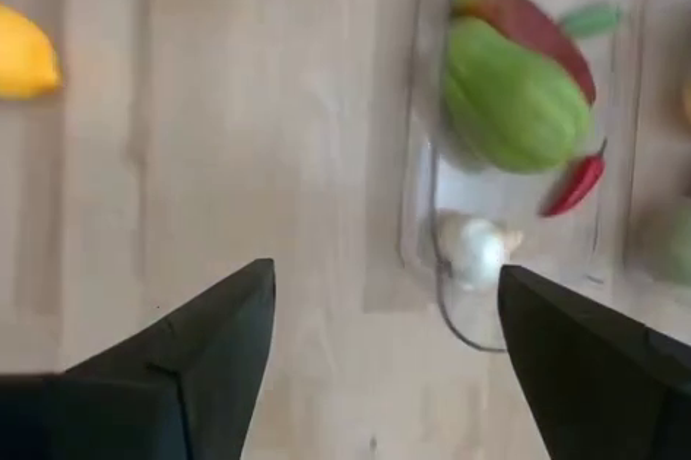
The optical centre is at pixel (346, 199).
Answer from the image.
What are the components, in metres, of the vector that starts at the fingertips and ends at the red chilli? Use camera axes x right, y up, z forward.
(0.162, 0.042, 0.227)
